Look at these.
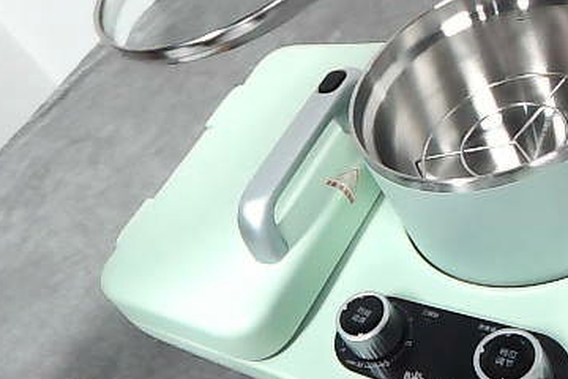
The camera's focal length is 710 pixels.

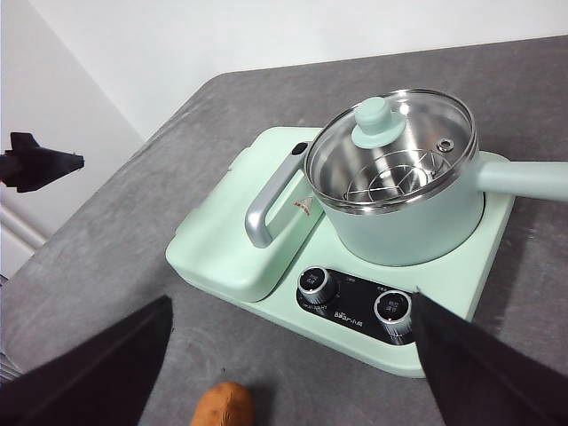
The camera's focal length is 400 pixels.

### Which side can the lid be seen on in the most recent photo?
Right.

